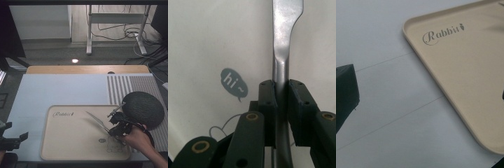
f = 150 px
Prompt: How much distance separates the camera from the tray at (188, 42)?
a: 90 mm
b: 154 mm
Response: b

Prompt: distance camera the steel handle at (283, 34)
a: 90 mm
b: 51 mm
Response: a

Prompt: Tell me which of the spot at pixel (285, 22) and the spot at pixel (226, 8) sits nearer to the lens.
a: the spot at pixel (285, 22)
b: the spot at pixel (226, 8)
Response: a

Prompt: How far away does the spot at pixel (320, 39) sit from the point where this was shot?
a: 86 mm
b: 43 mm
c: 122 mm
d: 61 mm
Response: c

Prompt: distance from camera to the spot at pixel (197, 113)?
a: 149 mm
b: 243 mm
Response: a

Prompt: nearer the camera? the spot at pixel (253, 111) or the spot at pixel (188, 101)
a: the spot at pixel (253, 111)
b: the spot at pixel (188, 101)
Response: a

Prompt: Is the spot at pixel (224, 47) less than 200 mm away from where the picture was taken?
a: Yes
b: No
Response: a

